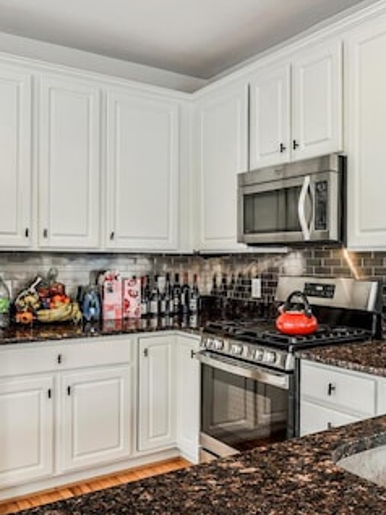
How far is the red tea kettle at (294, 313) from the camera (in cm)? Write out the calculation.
Opposite edges: (296, 290), (296, 336)
Real size ≈ 21.9 cm
Apparent size = 336 − 290 = 46 px
Focal length ≈ 540 px
Depth = focal length × real size / apparent size = 540 × 21.9 / 46 = 257.1 cm
